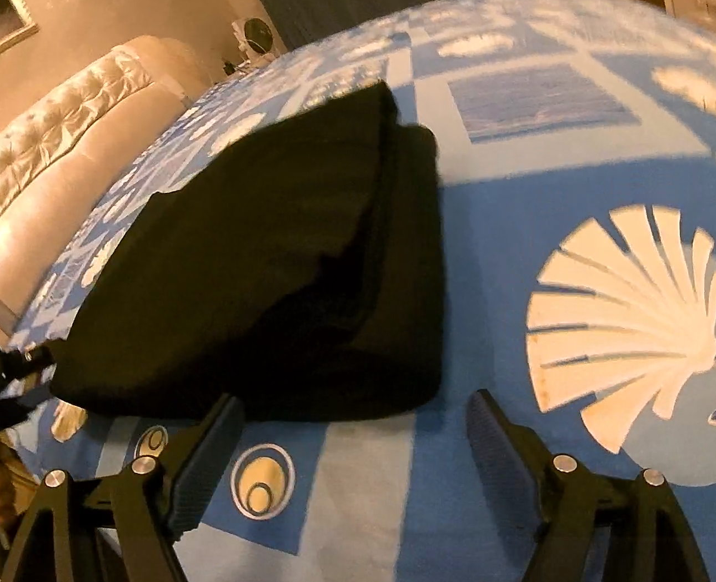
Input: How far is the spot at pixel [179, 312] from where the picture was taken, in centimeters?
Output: 15.1 cm.
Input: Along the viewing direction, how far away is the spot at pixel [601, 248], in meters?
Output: 0.129 m.
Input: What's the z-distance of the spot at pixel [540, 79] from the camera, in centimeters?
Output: 25.3 cm.
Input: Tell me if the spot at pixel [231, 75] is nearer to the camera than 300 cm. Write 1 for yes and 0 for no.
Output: 1
